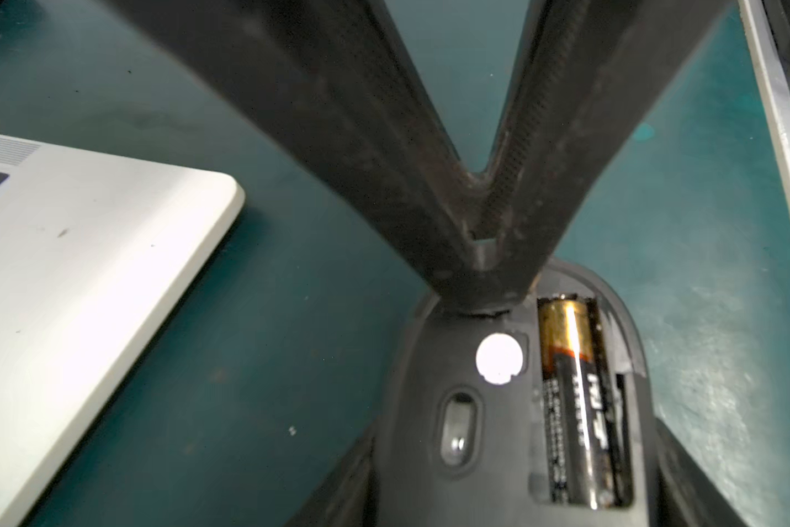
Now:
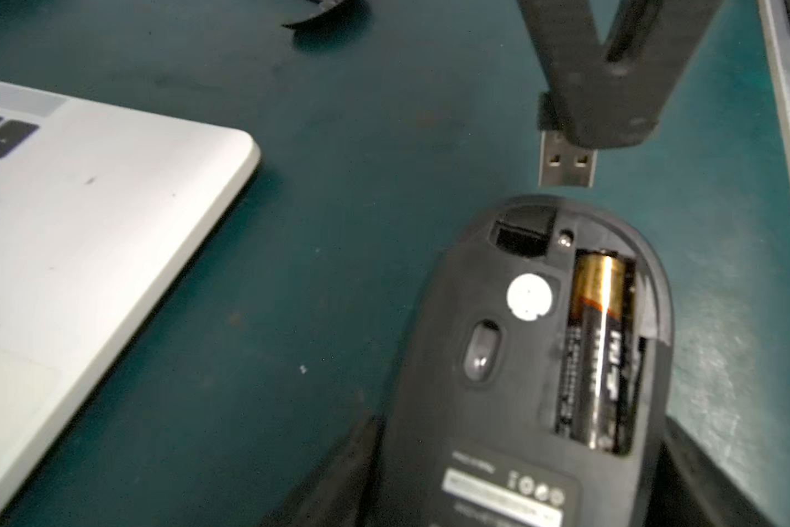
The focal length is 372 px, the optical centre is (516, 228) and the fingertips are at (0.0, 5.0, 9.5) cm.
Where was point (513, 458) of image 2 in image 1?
out of view
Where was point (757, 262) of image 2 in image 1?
[762, 292]
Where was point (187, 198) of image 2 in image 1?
[165, 249]
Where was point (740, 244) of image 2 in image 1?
[743, 274]
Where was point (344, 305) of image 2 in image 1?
[336, 358]
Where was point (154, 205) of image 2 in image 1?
[130, 257]
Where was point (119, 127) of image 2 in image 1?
[94, 174]
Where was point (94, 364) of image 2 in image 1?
[64, 438]
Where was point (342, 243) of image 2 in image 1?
[332, 290]
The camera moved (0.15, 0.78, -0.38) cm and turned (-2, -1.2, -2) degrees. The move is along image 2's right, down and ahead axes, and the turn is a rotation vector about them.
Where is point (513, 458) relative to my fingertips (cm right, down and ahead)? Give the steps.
Same point in image 1: out of view, so can't triangulate
Estimated depth ≈ 6.5 cm
Right of the camera ≈ -0.1 cm
Down from the camera ≈ 3.8 cm
From the fingertips = (right, down, depth) - fingertips = (-0.1, 3.8, 6.5) - (0.0, 5.0, 9.5) = (-0.1, -1.2, -3.0) cm
Between the fingers? no
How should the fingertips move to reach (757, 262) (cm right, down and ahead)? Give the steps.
Same point in image 1: (762, 292)
Lens distortion: small
With the camera's turn undone = (762, 292) rotated by (2, 1.2, 2) degrees = (770, 288)
Parallax in y = 288 - 262 = 26 px
Pixels from centre = 288 - 228 = 60 px
Depth = (focal length × move down - pixels from centre × move ahead) / parallax = (372 × 0.78 - 60 × (-0.38)) / 26 = (290.16 - (-22.8)) / 26 = 312.96 / 26 = 12.0 cm
Right of the camera = (x - centre x) × depth / focal length = (757 - 516) × 12.0 / 372 = 7.8 cm
Down from the camera = (y - centre y) × depth / focal length = (262 - 228) × 12.0 / 372 = 1.1 cm
From the fingertips = (right, down, depth) - fingertips = (7.8, 1.1, 12.0) - (0.0, 5.0, 9.5) = (7.8, -3.9, 2.5) cm
Between the fingers? no
